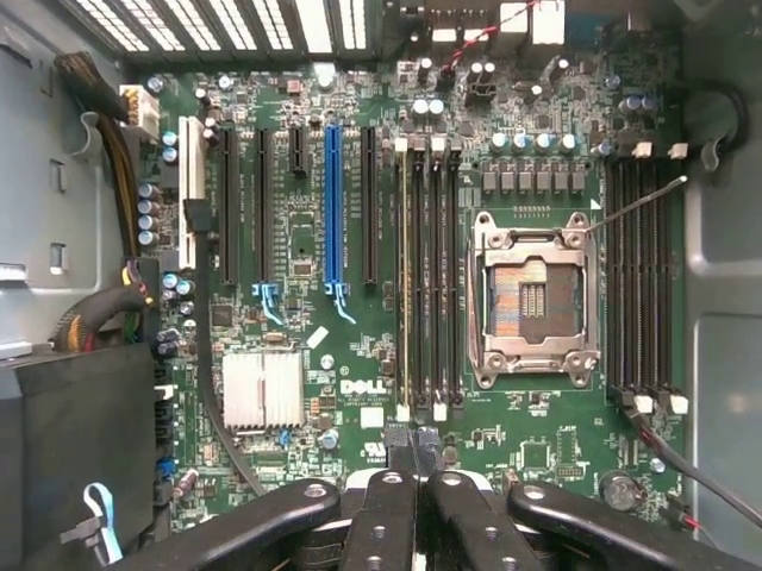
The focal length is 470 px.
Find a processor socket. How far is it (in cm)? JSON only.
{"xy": [532, 276], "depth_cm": 27.3}
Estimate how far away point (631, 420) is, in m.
0.254
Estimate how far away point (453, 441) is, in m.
0.275
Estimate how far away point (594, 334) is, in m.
0.275
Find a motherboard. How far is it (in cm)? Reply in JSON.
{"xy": [413, 270], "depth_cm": 27.4}
